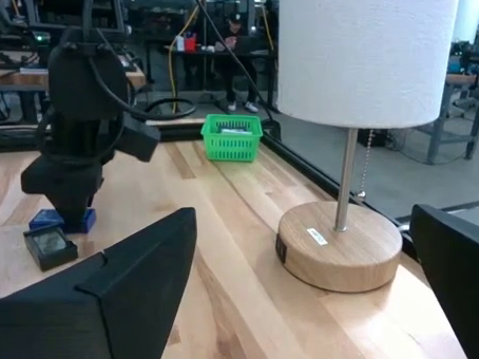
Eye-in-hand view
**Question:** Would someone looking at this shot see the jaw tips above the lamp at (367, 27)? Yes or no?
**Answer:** no

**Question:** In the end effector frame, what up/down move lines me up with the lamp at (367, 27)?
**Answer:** up by 2.5 inches

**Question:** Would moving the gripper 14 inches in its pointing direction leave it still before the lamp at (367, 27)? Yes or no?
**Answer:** no

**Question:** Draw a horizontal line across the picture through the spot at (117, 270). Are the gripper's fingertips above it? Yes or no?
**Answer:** yes

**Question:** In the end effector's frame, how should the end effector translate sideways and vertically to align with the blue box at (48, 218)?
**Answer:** left by 11.1 inches, then down by 5.5 inches

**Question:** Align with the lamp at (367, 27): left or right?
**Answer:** right

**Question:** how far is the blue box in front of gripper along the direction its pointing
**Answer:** 10.1 inches

